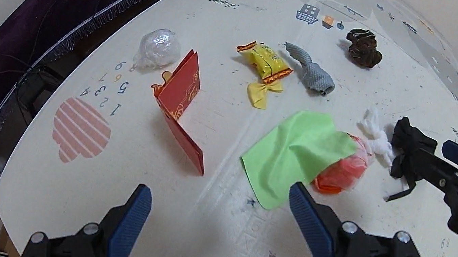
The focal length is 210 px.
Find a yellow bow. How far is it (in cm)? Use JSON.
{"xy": [263, 92], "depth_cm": 31.9}
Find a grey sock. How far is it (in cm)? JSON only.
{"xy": [312, 71], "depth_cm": 31.6}
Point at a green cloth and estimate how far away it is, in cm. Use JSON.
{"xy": [290, 156], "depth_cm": 28.0}
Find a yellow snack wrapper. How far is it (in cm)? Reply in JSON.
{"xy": [264, 63], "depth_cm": 31.9}
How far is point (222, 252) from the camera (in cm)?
22.6
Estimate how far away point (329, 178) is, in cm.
23.7
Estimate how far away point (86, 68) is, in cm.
36.0
